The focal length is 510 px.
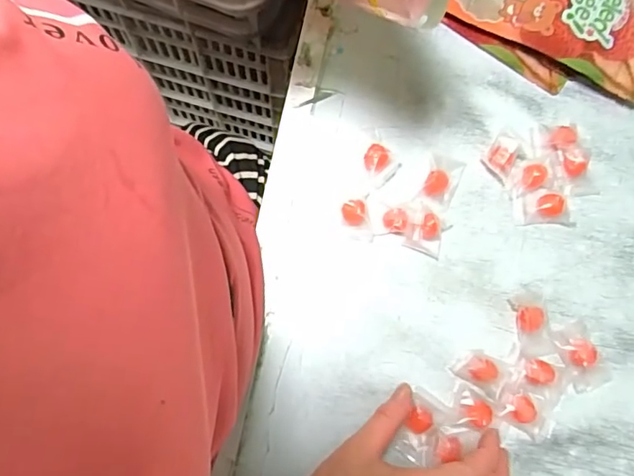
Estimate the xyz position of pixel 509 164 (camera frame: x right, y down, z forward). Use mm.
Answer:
(169, -65, 448)

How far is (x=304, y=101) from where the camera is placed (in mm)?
465

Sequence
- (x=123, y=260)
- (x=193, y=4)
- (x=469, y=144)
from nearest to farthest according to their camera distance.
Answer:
1. (x=123, y=260)
2. (x=469, y=144)
3. (x=193, y=4)

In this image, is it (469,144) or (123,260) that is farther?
(469,144)

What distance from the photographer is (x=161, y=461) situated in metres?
0.21

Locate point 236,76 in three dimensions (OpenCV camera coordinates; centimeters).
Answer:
(-13.3, -26.8, 84.4)

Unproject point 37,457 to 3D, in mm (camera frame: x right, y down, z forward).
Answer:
(-95, 75, 173)

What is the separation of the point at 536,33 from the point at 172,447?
1.495 feet

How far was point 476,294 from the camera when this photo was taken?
43.4 centimetres

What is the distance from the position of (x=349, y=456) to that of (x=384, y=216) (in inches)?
7.61

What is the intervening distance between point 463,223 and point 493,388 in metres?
0.14

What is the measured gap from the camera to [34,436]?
0.570 ft

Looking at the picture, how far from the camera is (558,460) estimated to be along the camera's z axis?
408 mm

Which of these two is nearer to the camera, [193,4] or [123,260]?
[123,260]

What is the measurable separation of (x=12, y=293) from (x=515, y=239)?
390mm

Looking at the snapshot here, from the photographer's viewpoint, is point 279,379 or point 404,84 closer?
point 279,379

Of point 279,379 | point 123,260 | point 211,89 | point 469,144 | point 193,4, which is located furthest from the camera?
point 211,89

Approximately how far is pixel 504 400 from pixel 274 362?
0.19 meters

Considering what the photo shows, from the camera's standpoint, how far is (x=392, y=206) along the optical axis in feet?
1.46

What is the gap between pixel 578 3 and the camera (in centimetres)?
47.1

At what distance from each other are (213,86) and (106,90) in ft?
2.34

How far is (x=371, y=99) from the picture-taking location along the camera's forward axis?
469 millimetres

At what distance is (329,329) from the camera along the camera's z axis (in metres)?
0.42
